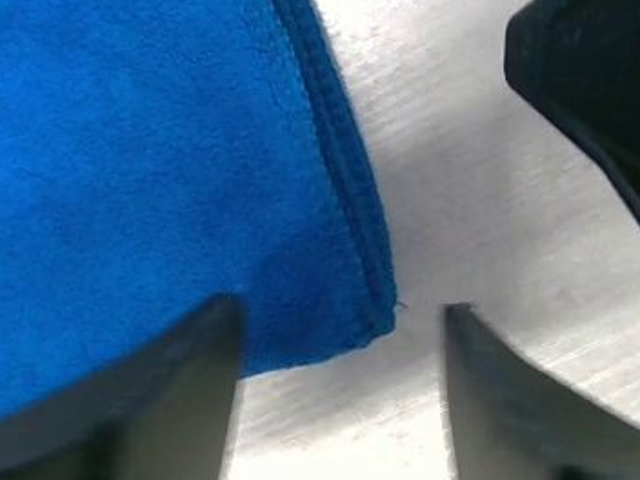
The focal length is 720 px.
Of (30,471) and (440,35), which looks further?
(440,35)

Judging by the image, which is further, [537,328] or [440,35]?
[537,328]

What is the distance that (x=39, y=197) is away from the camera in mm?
174

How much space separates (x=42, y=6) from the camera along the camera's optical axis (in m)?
0.159

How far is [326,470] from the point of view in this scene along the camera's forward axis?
19.9 centimetres

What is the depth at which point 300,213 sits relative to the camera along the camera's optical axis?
16.8 centimetres

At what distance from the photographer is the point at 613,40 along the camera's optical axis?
9.5 cm

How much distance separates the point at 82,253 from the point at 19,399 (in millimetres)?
47

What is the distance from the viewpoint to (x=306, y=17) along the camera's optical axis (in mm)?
157

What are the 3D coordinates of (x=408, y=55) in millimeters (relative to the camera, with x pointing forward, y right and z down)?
(160, 20, -42)

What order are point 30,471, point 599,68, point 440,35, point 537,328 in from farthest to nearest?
point 537,328 → point 440,35 → point 599,68 → point 30,471

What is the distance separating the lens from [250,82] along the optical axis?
15.8 centimetres

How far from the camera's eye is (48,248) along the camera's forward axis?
0.178 meters

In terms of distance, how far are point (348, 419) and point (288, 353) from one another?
26 mm

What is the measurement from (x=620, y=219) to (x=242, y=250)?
9.1 cm

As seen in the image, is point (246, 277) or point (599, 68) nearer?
point (599, 68)

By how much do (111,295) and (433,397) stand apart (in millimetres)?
87

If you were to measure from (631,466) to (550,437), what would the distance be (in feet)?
0.039

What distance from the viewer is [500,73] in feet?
0.520

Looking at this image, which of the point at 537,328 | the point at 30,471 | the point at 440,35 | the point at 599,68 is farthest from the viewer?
the point at 537,328

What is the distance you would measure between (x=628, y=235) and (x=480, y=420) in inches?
3.54

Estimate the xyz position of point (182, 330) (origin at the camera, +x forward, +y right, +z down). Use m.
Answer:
(0.123, -0.023, 0.015)

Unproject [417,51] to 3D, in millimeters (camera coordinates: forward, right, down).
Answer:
(159, 22, -42)
